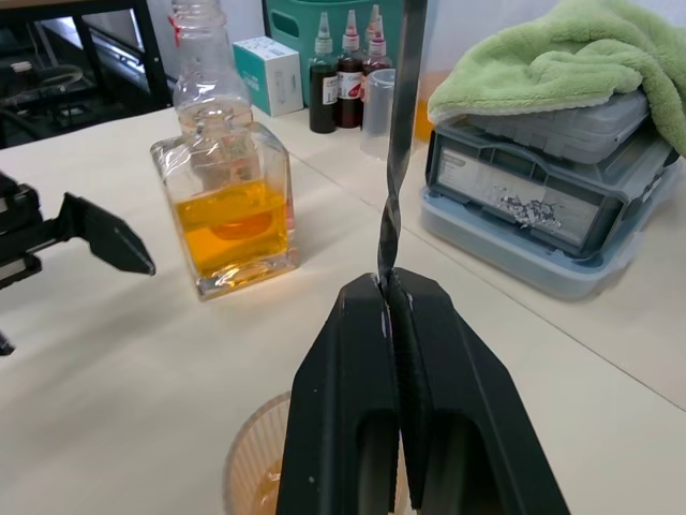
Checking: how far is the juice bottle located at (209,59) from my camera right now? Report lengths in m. 0.315
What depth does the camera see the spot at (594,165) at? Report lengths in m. 0.315
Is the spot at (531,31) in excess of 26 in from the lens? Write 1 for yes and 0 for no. 0
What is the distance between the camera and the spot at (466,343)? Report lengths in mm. 68
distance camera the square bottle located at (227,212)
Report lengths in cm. 30.5
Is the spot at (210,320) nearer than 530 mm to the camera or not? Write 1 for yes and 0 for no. 1
